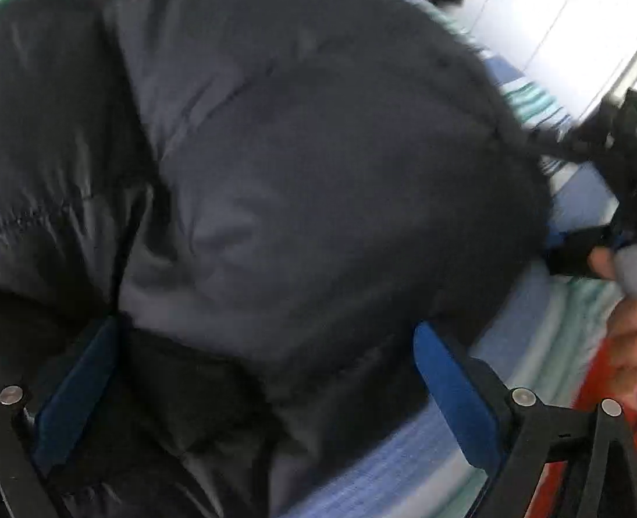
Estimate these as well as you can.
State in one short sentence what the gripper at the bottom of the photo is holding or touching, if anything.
Its jaws are around part of a puffy quilted item, and they seem to be touching it.
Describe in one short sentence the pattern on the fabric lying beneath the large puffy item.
It has stripes in blue, green and white.
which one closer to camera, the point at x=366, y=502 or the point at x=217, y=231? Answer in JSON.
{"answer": "point at x=217, y=231"}
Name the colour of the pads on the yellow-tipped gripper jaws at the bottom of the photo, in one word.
Blue
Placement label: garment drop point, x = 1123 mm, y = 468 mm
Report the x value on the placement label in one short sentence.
The x value on the label is 1123 mm.
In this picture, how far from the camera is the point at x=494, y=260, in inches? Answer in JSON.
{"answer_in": 4.6}
